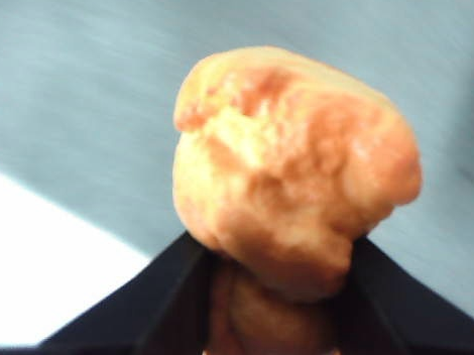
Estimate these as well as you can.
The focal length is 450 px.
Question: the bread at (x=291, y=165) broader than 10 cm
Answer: No.

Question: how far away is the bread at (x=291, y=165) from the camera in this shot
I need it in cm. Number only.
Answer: 8.0

